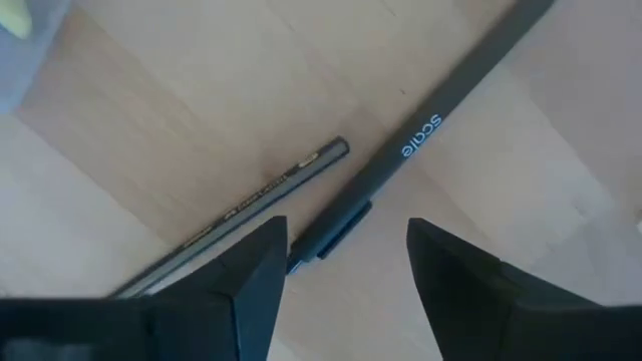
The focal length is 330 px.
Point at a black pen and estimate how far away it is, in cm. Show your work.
Pixel: (348, 207)
Edges: (404, 121), (425, 140)
Size in pixels = √((425 − 404)² + (140 − 121)²) = 28 px
Physical size ≈ 1.0 cm
Depth = focal length × physical size / size in pixels = 330 × 1.0 / 28 = 11.8 cm
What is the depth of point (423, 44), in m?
0.115
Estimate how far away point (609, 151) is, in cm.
12.2
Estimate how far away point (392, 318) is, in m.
0.137
